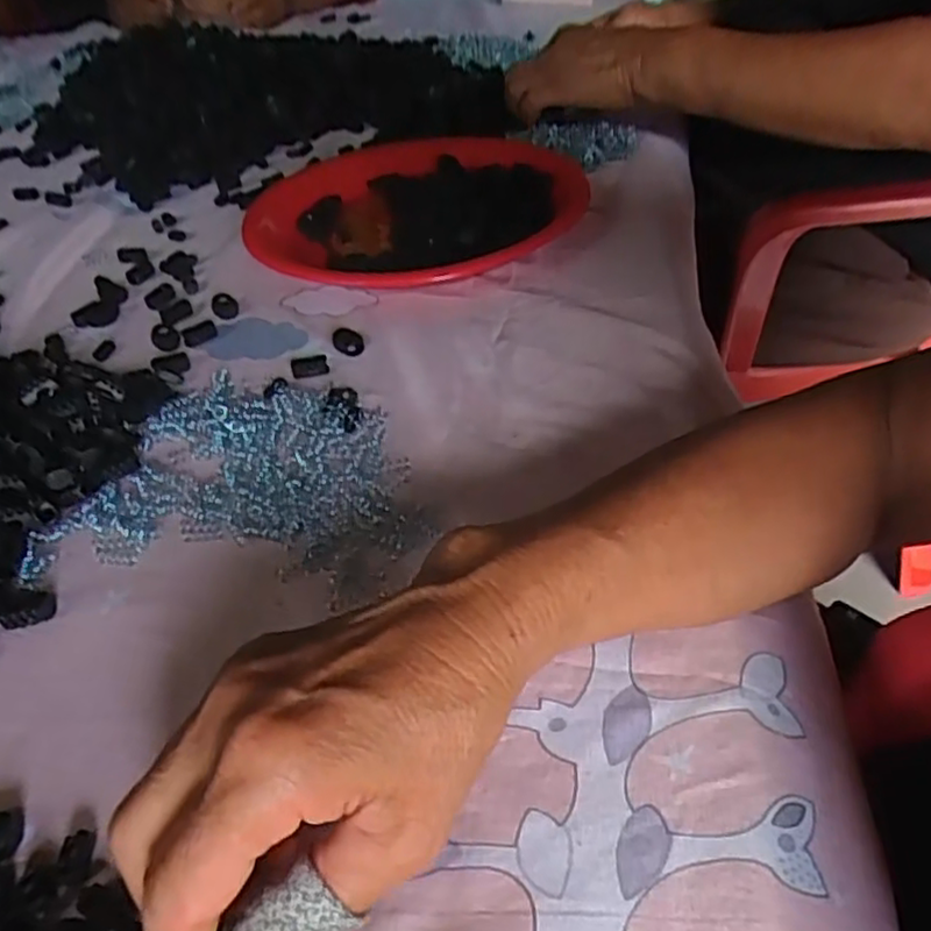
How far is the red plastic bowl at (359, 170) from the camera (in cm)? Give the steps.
Endpoints: (241, 233), (590, 194)
True size ~ 27.7 cm
Apparent size = sqrt((590 - 241)**2 + (233 - 194)**2) = 351 px
Focal length ~ 770 px
Distance = focal length * true size / apparent size = 770 * 27.7 / 351 = 60.8 cm
